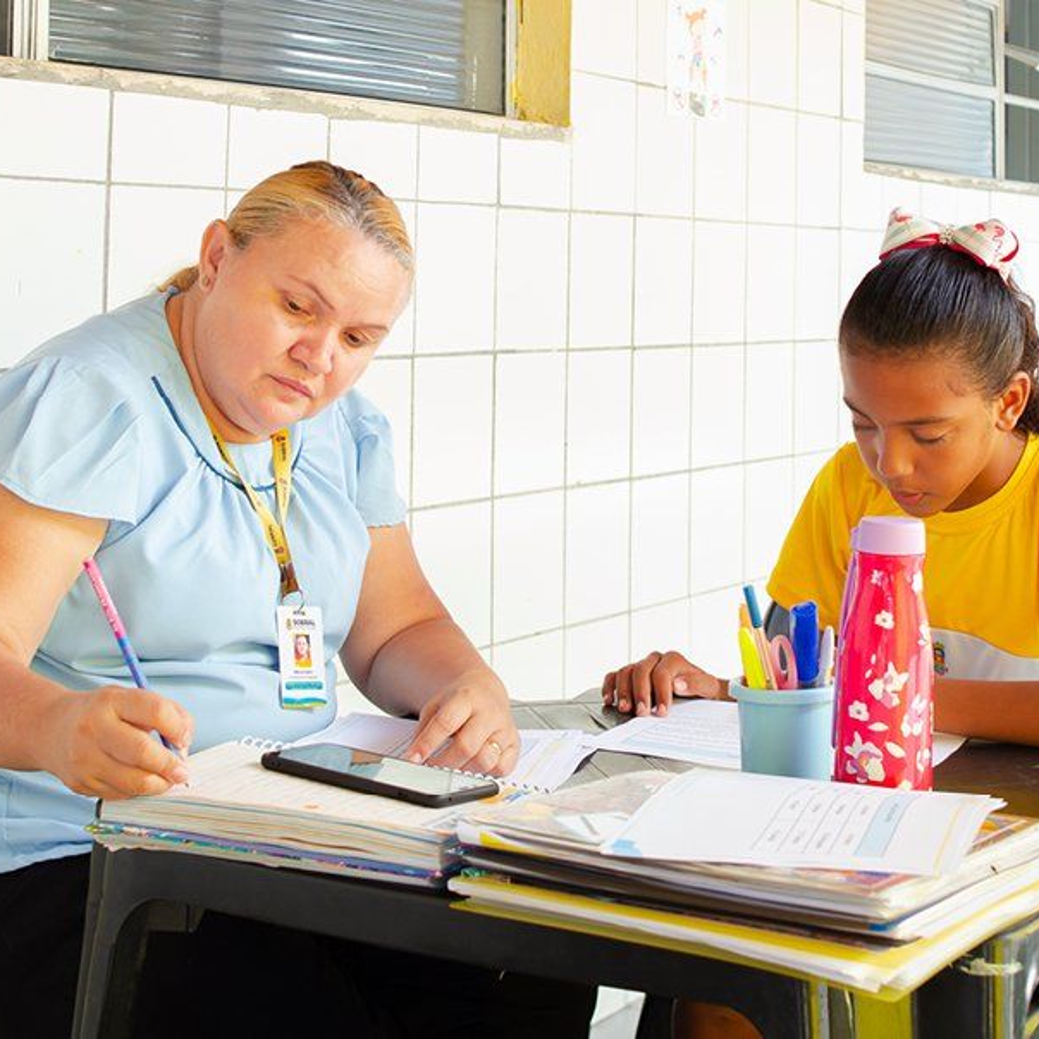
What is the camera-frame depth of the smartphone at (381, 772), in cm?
131.6
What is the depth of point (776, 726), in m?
1.420
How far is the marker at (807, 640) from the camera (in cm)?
145.0
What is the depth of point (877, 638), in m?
1.348
